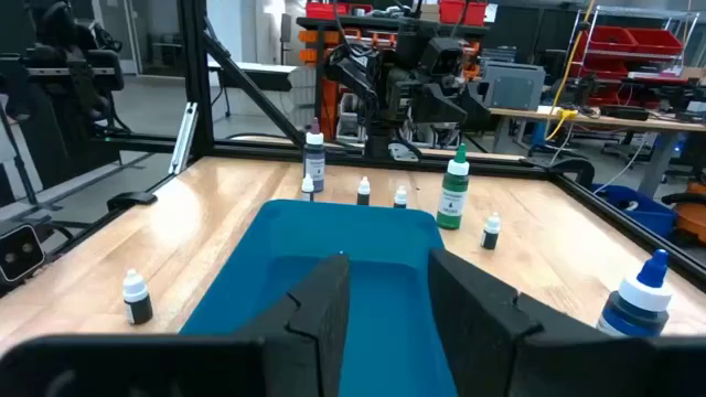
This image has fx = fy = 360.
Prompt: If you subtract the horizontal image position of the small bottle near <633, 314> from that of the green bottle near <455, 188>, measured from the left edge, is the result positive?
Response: no

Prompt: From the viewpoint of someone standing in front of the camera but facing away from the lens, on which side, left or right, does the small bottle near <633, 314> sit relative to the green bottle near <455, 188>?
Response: right

